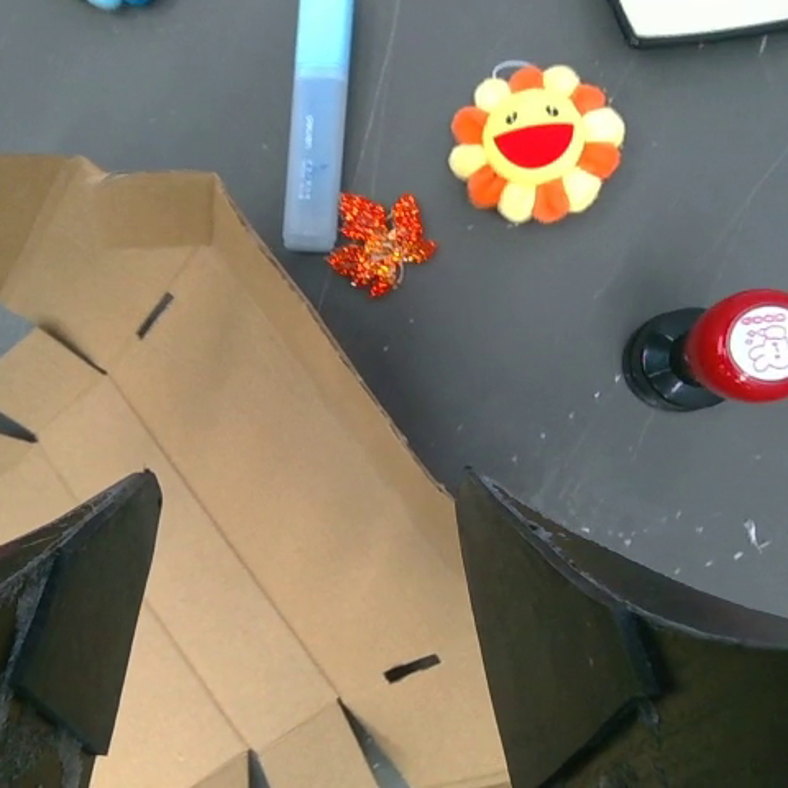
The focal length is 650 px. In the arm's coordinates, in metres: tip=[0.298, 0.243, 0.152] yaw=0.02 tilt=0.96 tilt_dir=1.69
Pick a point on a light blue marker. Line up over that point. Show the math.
Light blue marker: at (314, 148)
Going straight down, the gripper lands at: (349, 472)
Gap right in the image ≈ -0.015 m
Gap up in the image ≈ 0.137 m
Image right, in the arm's axes = (cos(yaw), sin(yaw)) = (cos(0.02), sin(0.02)) = (1.000, 0.020)
Image up, in the arm's axes = (-sin(yaw), cos(yaw)) = (-0.020, 1.000)
Move = gap right × image right + gap up × image up = -0.015 × (1.000, 0.020) + 0.137 × (-0.020, 1.000) = (-0.018, 0.137) m
New position = tip + move = (0.298, 0.243) + (-0.018, 0.137) = (0.280, 0.380) m
Distance to move = √((-0.018)² + 0.137²) = 0.138 m
Lined up already (within 0.02 m)? 0.138 ≥ 0.02, so no
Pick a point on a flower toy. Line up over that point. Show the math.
Flower toy: at (540, 135)
Going straight down, the gripper lands at: (349, 472)
Gap right in the image ≈ 0.078 m
Gap up in the image ≈ 0.134 m
Image right, in the arm's axes = (cos(yaw), sin(yaw)) = (cos(0.02), sin(0.02)) = (1.000, 0.020)
Image up, in the arm's axes = (-sin(yaw), cos(yaw)) = (-0.020, 1.000)
Move = gap right × image right + gap up × image up = 0.078 × (1.000, 0.020) + 0.134 × (-0.020, 1.000) = (0.075, 0.136) m
New position = tip + move = (0.298, 0.243) + (0.075, 0.136) = (0.373, 0.379) m
Distance to move = √(0.075² + 0.136²) = 0.155 m
Lined up already (within 0.02 m)? 0.155 ≥ 0.02, so no
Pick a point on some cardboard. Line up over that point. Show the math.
Cardboard: at (176, 360)
Going straight down, the gripper lands at: (349, 472)
Gap right in the image ≈ -0.074 m
Gap up in the image ≈ 0.047 m
Image right, in the arm's axes = (cos(yaw), sin(yaw)) = (cos(0.02), sin(0.02)) = (1.000, 0.020)
Image up, in the arm's axes = (-sin(yaw), cos(yaw)) = (-0.020, 1.000)
Move = gap right × image right + gap up × image up = -0.074 × (1.000, 0.020) + 0.047 × (-0.020, 1.000) = (-0.075, 0.046) m
New position = tip + move = (0.298, 0.243) + (-0.075, 0.046) = (0.223, 0.289) m
Distance to move = √((-0.075)² + 0.046²) = 0.088 m
Lined up already (within 0.02 m)? 0.088 ≥ 0.02, so no
